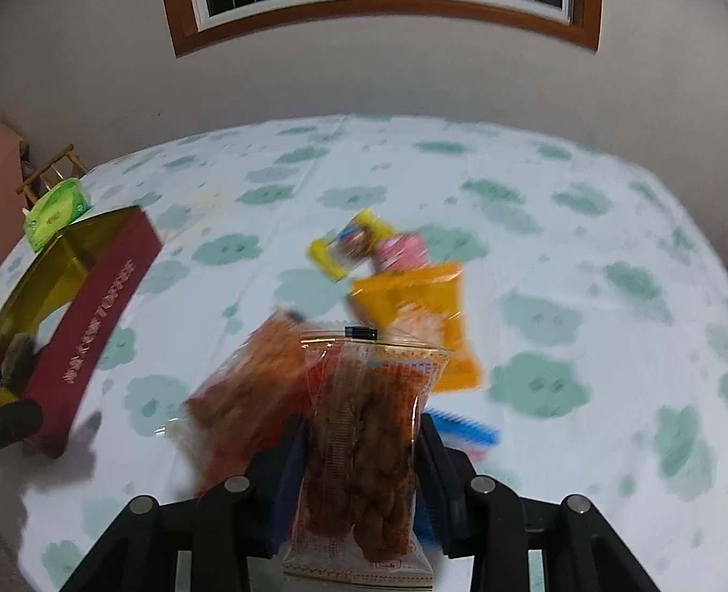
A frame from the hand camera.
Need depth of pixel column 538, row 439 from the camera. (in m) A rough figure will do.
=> 0.15
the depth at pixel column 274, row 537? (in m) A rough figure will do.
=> 0.06
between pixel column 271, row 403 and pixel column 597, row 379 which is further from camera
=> pixel column 597, row 379
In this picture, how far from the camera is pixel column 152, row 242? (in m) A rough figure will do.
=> 0.27
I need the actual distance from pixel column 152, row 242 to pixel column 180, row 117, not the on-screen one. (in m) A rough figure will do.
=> 1.26
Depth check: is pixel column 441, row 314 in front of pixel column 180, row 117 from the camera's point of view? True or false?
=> true
